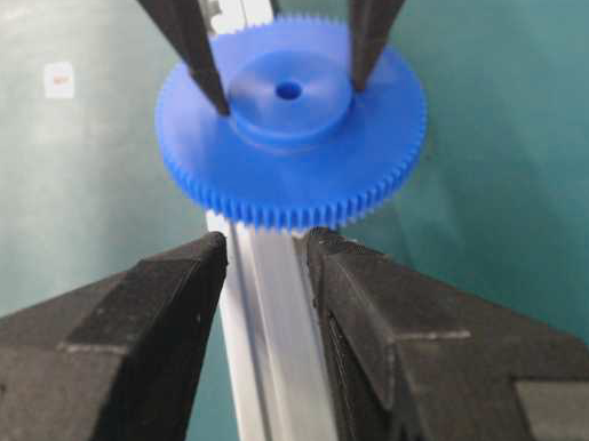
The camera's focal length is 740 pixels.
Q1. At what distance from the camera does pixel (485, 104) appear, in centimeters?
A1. Roughly 45.1cm.

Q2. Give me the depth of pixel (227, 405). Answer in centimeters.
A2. The depth is 34.7cm.

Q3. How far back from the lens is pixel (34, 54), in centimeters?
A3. Approximately 47.5cm.

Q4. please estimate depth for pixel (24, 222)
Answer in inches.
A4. Estimated at 15.9in.

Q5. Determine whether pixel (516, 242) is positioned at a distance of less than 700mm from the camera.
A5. yes

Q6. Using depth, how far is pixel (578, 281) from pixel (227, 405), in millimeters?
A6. Just about 189mm.

